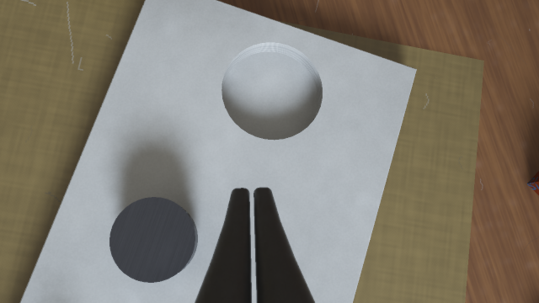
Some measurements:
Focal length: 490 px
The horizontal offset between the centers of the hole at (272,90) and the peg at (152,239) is 77 millimeters.
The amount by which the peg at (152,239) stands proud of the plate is 19 millimeters.
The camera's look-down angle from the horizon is 78 deg.
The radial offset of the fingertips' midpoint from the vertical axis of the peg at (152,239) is 33 millimeters.
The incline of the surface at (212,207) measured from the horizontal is 0 deg.
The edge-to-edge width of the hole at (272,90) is 43 millimeters.
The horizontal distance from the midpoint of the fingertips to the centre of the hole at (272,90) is 57 millimeters.
